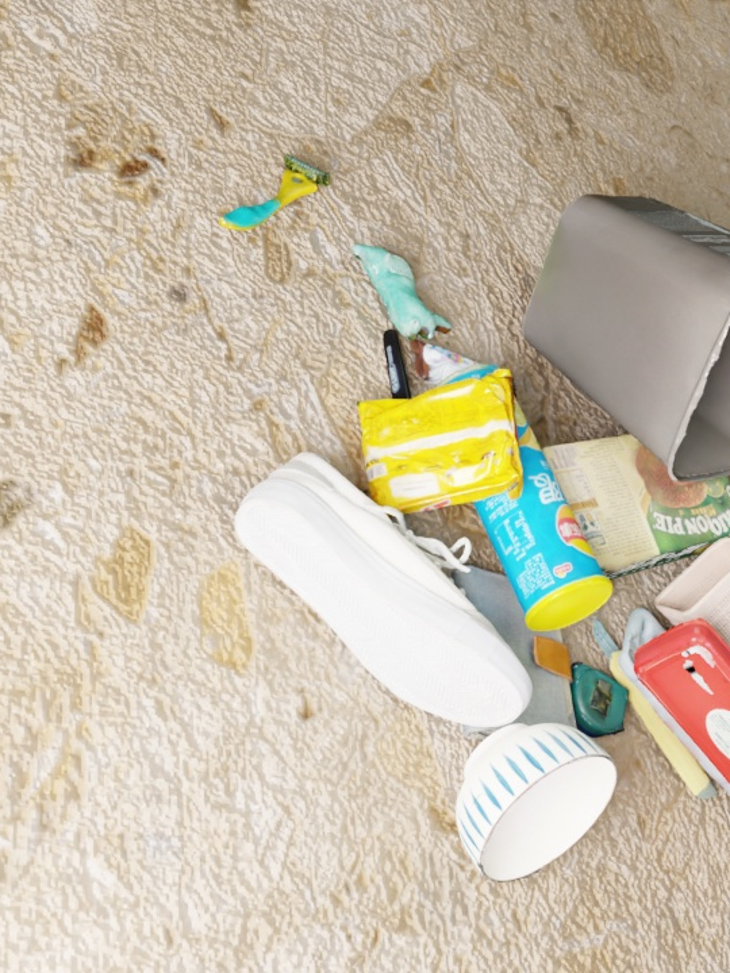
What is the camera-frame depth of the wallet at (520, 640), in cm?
94.7
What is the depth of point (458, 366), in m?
1.040
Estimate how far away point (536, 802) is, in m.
0.822
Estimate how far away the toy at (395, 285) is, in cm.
104.3
